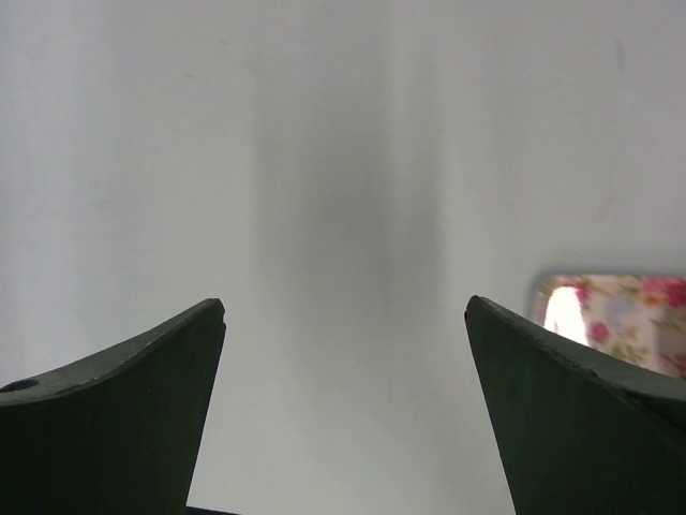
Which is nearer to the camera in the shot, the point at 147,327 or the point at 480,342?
the point at 480,342

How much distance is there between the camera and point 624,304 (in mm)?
304

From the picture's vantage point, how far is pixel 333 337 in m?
0.370

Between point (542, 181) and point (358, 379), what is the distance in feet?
0.722

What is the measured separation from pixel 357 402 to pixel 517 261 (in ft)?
0.587

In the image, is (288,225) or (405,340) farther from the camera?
(288,225)

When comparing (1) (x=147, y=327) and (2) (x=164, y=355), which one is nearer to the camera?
(2) (x=164, y=355)

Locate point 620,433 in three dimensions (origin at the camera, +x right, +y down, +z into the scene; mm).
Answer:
(43, 27, 65)

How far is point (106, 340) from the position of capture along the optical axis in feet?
1.443

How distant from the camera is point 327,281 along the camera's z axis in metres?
0.370

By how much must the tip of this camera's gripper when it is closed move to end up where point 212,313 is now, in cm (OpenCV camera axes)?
(-4.3, 0.1, -1.3)

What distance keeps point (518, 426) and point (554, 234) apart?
0.250 metres

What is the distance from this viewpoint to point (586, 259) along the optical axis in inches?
12.32

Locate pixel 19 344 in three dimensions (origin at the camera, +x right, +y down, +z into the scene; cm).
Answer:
(-37.6, 9.7, 47.5)

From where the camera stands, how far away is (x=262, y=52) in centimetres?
38.5

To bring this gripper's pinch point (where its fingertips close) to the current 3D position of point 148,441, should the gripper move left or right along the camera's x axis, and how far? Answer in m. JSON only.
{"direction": "left", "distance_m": 0.044}

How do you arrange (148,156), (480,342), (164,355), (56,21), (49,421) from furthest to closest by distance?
(56,21), (148,156), (480,342), (164,355), (49,421)

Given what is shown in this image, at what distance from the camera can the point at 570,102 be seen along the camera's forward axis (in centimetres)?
31.4

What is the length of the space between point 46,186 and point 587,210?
537mm

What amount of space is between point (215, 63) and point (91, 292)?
0.271 m

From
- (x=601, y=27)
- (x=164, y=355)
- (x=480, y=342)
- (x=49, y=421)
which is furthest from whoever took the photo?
(x=601, y=27)

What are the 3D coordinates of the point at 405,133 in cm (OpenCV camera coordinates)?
(4.8, -10.6, 35.0)

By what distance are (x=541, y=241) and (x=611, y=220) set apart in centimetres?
5.0

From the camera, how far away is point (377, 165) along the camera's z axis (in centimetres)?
35.7

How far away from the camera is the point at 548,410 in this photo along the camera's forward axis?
89mm

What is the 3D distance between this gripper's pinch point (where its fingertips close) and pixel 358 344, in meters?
0.221

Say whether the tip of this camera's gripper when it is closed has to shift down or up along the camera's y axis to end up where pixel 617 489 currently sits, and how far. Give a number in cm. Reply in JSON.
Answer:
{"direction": "down", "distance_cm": 2.2}
